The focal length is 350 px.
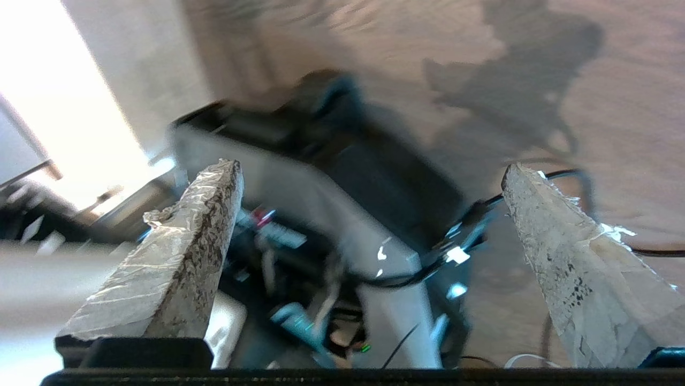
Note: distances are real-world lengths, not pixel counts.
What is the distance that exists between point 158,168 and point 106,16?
565 mm

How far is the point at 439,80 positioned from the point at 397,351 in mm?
386

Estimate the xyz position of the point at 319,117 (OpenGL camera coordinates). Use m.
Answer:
(-0.035, 0.110, -0.484)

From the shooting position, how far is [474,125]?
513 millimetres

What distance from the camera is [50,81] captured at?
134.8 centimetres

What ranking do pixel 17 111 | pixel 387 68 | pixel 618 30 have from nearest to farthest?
pixel 618 30 < pixel 387 68 < pixel 17 111

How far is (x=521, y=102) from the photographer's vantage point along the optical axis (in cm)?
45.8

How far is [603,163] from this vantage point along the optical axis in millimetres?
449

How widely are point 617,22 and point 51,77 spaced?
1.740m

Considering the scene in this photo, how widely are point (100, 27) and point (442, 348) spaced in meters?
1.101

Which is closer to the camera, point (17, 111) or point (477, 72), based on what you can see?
point (477, 72)

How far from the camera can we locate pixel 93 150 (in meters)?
1.622

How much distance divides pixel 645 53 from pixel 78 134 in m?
1.966

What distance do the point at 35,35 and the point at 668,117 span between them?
1671mm

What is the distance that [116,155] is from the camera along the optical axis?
1480 mm

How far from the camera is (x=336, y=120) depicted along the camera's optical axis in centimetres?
50.9

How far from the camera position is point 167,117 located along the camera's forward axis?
39.65 inches

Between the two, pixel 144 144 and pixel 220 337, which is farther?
pixel 144 144

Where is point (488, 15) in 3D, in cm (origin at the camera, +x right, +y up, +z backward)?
(17.5, 21.9, -41.7)

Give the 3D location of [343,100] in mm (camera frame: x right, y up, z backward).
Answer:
(-2, 142, -515)

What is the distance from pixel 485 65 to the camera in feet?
1.487

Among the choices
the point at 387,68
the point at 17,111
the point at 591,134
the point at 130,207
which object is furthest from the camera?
the point at 17,111

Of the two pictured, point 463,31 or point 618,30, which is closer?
point 618,30
